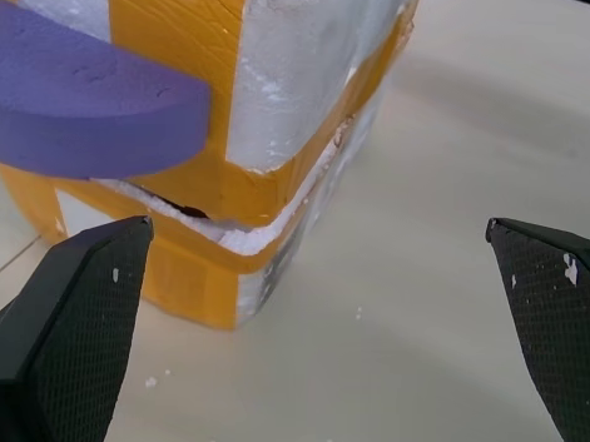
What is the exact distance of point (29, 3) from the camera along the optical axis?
145mm

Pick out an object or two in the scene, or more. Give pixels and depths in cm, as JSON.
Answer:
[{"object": "purple disc", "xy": [50, 93], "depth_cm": 12.3}, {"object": "crate", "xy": [189, 281], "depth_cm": 24.9}]

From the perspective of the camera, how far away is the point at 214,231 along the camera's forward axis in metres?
0.207

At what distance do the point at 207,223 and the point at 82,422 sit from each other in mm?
141

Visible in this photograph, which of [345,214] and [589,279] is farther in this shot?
[345,214]

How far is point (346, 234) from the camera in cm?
34.4

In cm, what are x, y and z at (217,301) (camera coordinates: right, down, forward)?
(-4.1, 4.2, 25.9)

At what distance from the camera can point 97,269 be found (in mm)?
75

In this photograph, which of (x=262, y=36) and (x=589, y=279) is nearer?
(x=589, y=279)

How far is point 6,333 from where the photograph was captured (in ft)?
0.199

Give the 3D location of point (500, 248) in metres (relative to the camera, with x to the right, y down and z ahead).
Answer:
(0.041, 0.005, 0.102)

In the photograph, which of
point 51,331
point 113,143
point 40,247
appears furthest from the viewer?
point 40,247

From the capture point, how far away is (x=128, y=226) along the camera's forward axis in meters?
0.090

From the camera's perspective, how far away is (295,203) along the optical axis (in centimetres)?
22.2

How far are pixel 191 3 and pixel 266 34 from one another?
22 mm

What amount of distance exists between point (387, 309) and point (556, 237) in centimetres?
23.0

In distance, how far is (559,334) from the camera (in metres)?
0.081

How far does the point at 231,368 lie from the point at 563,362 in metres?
0.219
